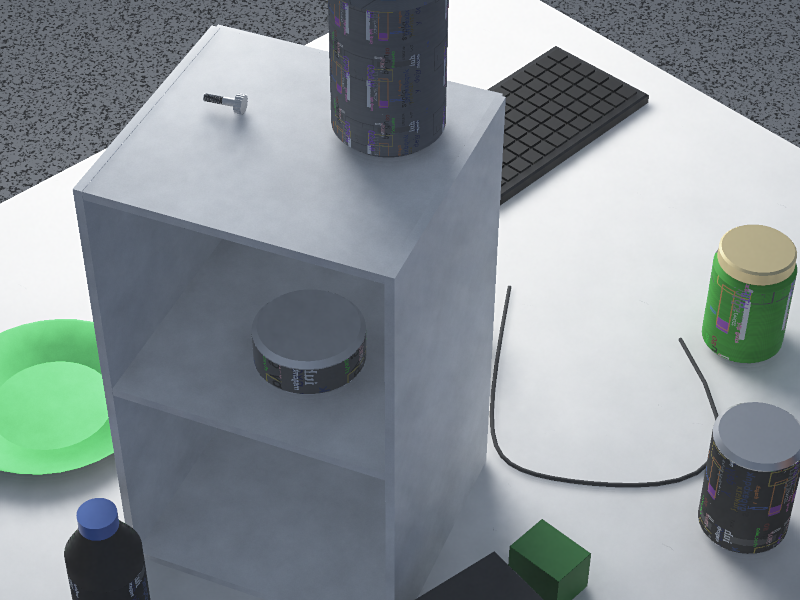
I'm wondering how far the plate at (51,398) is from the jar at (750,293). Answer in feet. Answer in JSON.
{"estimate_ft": 2.0}
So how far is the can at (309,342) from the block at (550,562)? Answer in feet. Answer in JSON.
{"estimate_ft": 0.9}
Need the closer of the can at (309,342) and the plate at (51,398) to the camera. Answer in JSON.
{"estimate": "can"}
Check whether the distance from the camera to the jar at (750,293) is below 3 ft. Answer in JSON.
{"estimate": false}
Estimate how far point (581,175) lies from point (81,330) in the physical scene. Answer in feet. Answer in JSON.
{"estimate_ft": 1.8}
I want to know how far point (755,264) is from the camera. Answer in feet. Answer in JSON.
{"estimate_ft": 5.1}
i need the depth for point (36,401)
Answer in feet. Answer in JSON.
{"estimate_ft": 5.2}
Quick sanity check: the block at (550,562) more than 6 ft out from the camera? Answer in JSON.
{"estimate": false}
